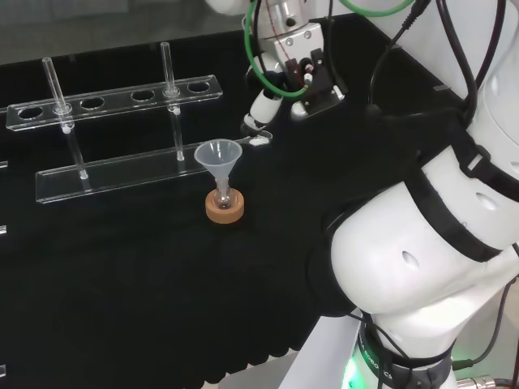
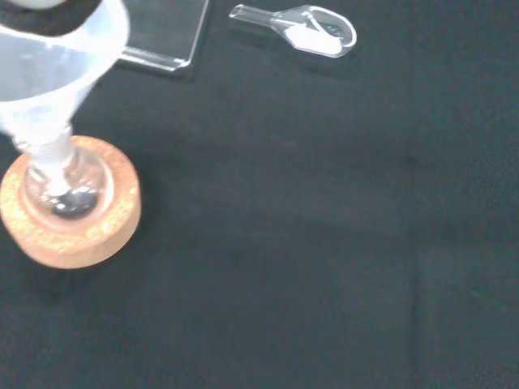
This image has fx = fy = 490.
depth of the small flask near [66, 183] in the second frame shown 27.4 centimeters
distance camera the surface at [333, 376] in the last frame 30.9 centimeters
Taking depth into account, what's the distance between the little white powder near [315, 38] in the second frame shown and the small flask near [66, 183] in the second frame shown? 25.4 centimeters
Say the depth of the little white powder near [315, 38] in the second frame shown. 42.9 centimeters
